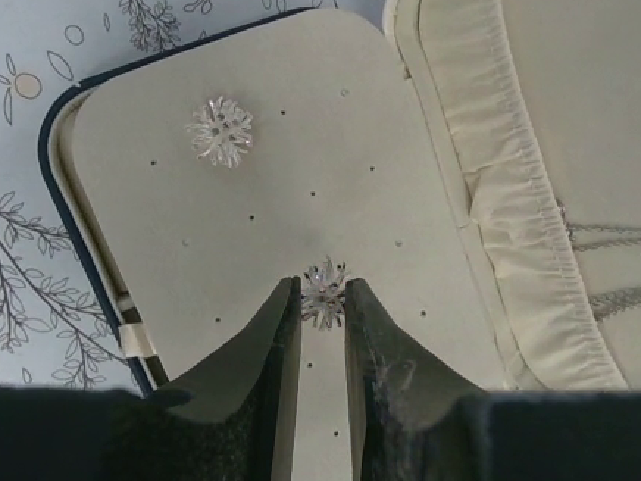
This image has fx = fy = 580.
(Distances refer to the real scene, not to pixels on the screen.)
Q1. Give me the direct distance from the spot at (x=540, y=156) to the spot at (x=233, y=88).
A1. 9.4 cm.

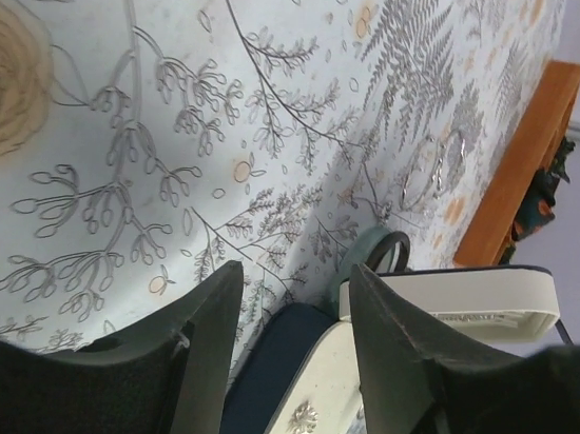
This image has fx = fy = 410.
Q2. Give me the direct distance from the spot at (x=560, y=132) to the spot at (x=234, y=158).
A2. 72.5 cm.

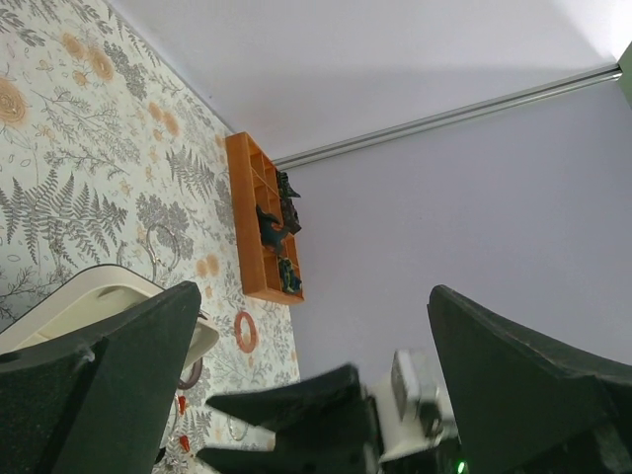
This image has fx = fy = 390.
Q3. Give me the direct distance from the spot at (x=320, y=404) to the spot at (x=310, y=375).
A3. 73.8 cm.

